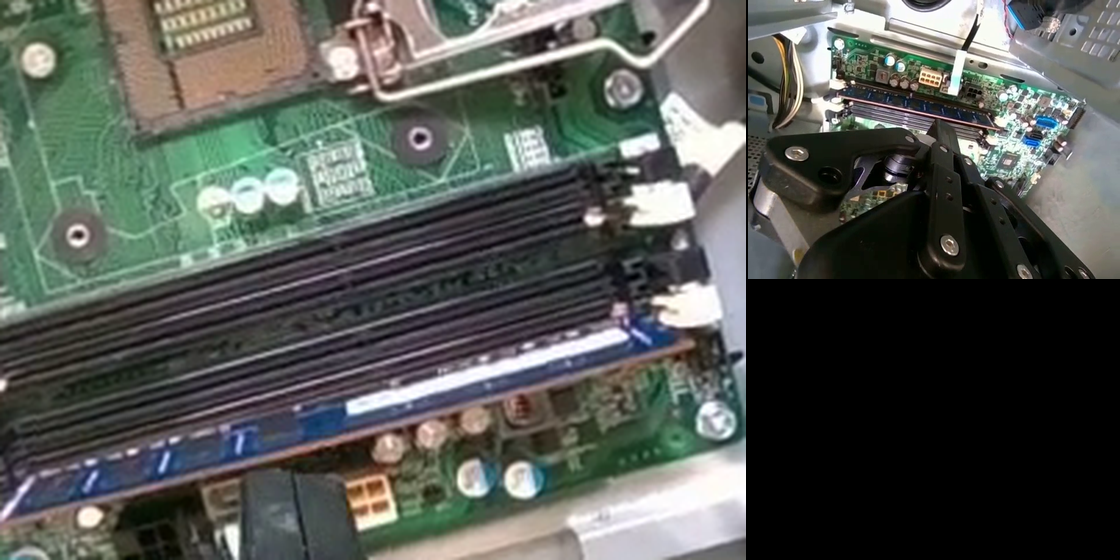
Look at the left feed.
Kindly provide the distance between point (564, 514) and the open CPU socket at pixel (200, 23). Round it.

13cm

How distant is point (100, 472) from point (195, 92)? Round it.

8cm

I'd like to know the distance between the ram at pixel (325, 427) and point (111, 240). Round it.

6cm

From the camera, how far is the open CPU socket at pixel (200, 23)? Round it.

22cm

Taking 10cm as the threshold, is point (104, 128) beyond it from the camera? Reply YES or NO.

YES

